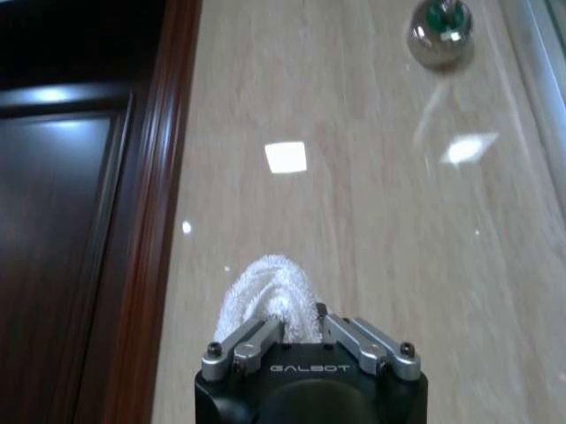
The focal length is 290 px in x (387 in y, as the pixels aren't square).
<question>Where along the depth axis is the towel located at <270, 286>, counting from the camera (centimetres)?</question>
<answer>Close to 18.9 centimetres.</answer>
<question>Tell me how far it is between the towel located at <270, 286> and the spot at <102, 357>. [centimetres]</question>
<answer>Estimated: 42.6 centimetres.</answer>
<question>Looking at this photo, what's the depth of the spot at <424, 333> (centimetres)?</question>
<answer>Its depth is about 33.6 centimetres.</answer>
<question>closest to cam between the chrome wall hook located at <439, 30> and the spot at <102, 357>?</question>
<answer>The chrome wall hook located at <439, 30>, I think.</answer>
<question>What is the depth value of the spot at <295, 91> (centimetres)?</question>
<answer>The spot at <295, 91> sits about 44.6 centimetres away.</answer>
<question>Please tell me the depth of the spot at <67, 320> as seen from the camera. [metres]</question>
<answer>It's about 0.491 metres away.</answer>
